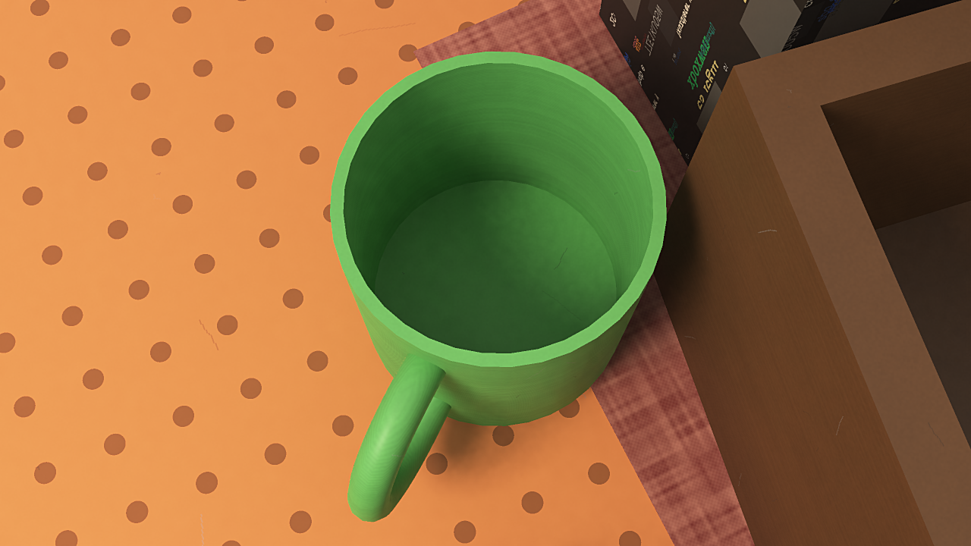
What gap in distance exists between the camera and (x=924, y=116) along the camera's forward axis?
0.788ft

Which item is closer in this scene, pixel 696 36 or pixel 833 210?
pixel 833 210

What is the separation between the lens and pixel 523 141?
30.4cm

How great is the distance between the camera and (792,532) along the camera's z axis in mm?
268

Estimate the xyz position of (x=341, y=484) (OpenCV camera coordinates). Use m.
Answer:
(-0.040, 0.059, 0.312)

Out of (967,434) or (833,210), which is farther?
(967,434)

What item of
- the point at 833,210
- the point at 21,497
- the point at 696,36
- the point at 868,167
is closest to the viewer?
the point at 833,210

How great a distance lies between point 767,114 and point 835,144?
1.4 cm

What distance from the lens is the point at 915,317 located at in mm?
322

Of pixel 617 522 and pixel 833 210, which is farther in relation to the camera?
pixel 617 522

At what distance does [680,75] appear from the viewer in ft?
1.023

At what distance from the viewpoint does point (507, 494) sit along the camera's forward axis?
311 millimetres

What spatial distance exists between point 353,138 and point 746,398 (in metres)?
0.113

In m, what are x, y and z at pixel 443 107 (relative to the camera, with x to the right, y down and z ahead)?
(-0.010, -0.041, 0.280)

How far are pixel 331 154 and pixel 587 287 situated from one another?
87mm

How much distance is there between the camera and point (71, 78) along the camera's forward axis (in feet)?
1.142

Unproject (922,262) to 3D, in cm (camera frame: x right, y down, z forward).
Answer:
(12.7, -0.3, 32.7)

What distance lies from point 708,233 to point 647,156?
0.024 m

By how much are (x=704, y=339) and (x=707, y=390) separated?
0.78 inches

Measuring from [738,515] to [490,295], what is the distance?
9.2 cm

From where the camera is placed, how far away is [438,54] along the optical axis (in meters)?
0.350

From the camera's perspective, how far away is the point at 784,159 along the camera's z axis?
210 mm

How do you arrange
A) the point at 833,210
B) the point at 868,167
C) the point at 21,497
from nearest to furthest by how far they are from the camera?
1. the point at 833,210
2. the point at 868,167
3. the point at 21,497
